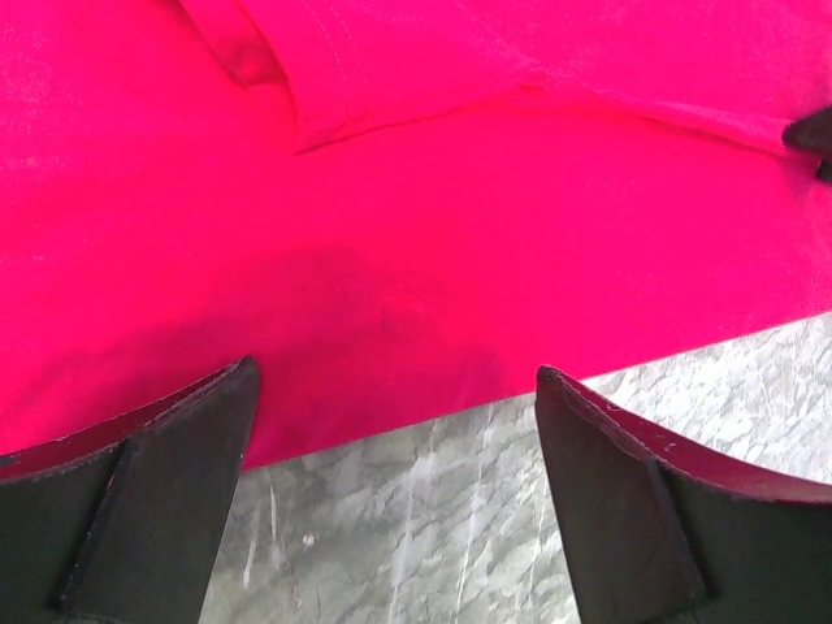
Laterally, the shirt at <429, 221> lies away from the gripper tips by 1 centimeter right.
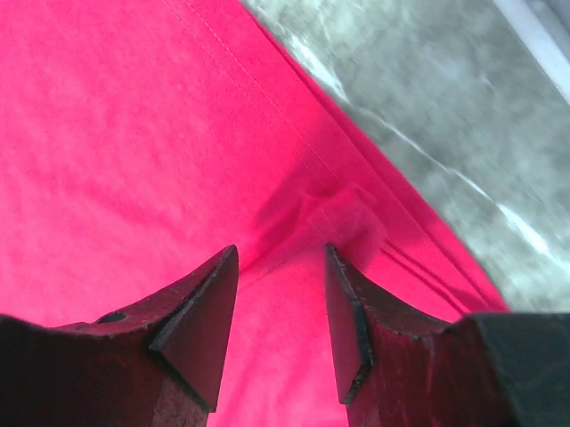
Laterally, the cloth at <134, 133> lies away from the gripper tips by 6 centimeters left.
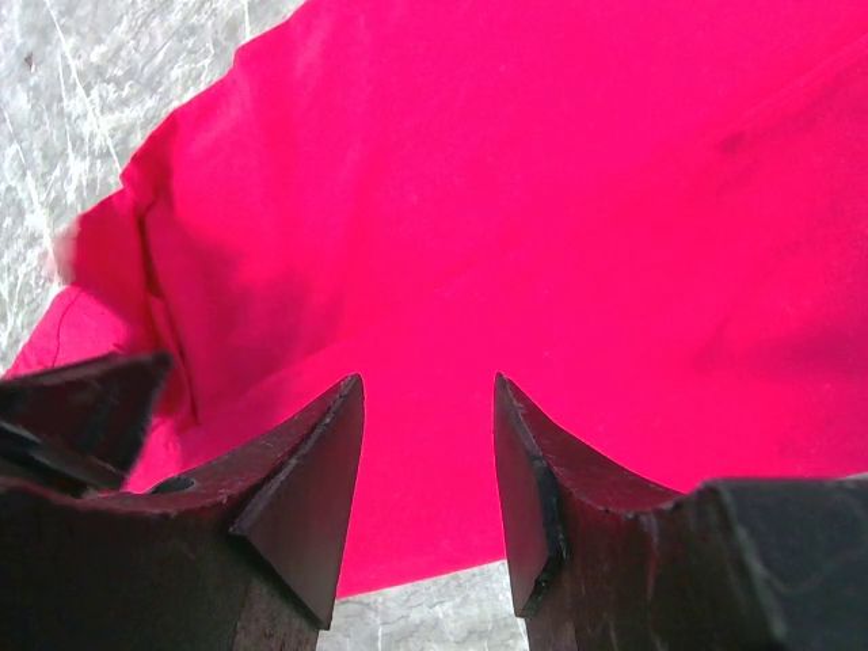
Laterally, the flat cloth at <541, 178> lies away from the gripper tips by 5 centimeters right.
